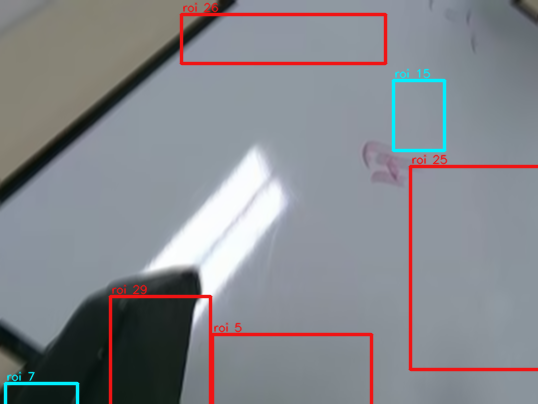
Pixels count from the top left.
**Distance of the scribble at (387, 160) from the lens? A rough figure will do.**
Around 24 centimeters

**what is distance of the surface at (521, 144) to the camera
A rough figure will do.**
Around 27 centimeters

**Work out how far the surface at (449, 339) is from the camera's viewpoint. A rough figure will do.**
Around 21 centimeters

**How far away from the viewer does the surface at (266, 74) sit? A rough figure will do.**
Around 25 centimeters

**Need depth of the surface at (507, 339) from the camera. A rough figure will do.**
Around 22 centimeters

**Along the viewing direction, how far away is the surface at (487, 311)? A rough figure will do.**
Around 22 centimeters

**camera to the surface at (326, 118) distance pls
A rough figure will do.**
Around 24 centimeters

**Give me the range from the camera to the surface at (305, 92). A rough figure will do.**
Around 25 centimeters

